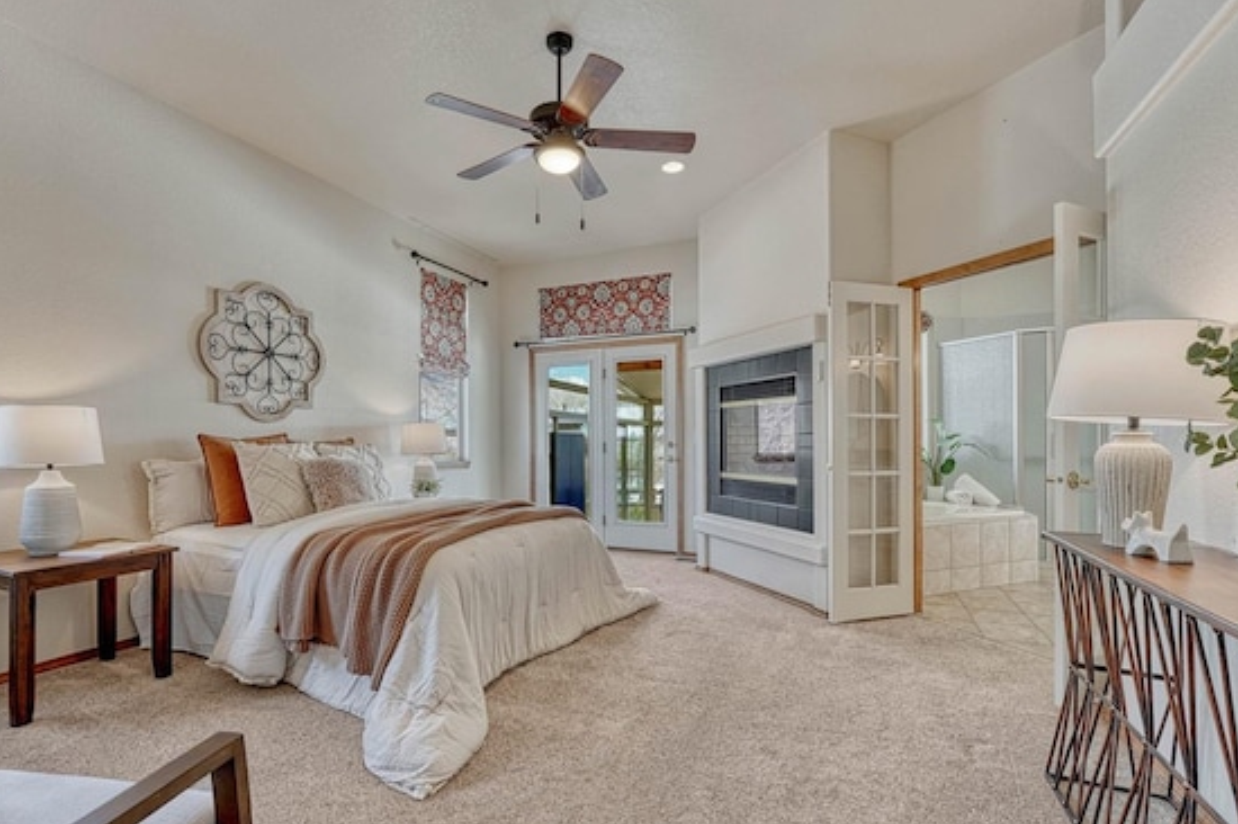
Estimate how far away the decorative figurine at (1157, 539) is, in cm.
156.7
